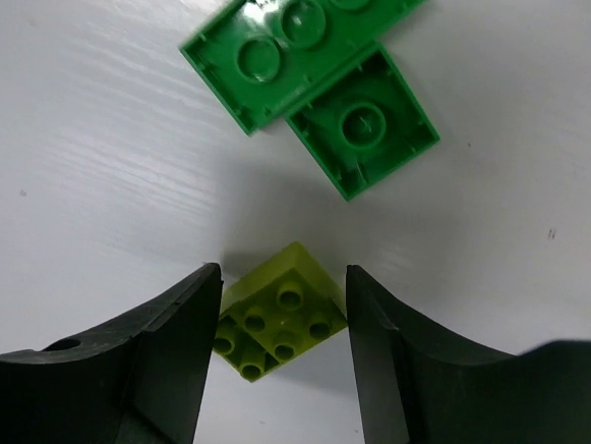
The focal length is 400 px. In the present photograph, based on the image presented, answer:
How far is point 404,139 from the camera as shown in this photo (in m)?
0.113

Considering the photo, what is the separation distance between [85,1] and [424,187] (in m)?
0.122

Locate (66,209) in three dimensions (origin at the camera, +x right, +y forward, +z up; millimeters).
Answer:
(-86, 149, 5)

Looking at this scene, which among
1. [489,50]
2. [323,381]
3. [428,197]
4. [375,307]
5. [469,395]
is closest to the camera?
[469,395]

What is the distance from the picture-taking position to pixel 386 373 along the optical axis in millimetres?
83

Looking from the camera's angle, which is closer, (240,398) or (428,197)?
(428,197)

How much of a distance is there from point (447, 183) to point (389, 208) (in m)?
0.021

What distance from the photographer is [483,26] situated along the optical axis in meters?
0.117

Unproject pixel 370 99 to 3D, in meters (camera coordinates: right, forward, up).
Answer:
(0.021, 0.111, 0.034)

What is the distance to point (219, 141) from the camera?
13.5cm

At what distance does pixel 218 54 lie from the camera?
0.114m

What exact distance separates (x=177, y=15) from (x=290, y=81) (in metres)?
0.040

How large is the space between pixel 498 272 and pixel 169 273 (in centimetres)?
12.8

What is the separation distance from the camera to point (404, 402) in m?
0.070

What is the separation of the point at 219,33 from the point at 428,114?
69 millimetres

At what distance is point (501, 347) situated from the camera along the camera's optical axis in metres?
0.166

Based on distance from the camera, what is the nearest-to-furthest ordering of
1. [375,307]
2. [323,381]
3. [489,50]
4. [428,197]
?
[375,307]
[489,50]
[428,197]
[323,381]

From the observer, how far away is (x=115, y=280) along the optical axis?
161 mm

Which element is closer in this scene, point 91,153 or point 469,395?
point 469,395

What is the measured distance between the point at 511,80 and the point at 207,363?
0.132 m

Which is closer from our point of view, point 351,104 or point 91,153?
point 351,104

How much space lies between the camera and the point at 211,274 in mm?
135

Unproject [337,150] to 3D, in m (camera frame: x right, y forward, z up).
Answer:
(0.012, 0.117, 0.021)
